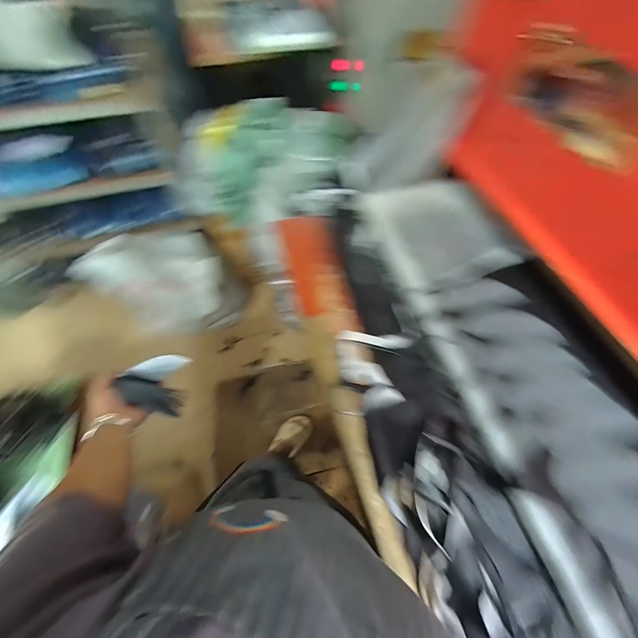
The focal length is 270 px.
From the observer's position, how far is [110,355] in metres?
1.492

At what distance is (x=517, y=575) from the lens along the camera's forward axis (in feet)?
1.243

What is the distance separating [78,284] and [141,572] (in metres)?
1.736

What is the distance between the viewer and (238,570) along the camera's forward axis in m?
0.184

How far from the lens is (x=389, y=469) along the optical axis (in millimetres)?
389

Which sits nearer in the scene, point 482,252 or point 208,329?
point 482,252

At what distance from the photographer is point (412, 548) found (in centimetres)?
37.4

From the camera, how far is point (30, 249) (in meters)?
1.390

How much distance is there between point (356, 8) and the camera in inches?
34.18

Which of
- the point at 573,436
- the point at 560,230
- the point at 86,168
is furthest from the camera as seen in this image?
the point at 86,168

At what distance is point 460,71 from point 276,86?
4.554 feet

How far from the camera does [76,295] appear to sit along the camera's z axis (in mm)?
1421

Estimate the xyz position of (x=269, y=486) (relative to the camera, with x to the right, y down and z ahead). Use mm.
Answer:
(-80, 270, 437)

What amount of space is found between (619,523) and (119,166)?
5.849 ft

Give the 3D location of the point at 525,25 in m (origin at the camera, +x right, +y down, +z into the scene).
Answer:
(0.366, -0.521, 0.479)

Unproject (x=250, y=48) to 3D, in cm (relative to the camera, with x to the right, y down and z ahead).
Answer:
(-31.4, -124.8, 124.9)

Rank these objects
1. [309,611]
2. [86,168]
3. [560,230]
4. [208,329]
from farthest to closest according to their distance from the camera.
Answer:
[208,329] > [86,168] > [560,230] > [309,611]

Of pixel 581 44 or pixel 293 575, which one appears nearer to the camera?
pixel 293 575

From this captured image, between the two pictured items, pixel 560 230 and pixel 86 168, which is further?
pixel 86 168

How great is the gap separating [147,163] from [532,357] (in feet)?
5.024

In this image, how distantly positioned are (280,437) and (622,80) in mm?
1383

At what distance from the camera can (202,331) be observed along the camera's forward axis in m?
1.540

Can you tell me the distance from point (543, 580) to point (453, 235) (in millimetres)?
600
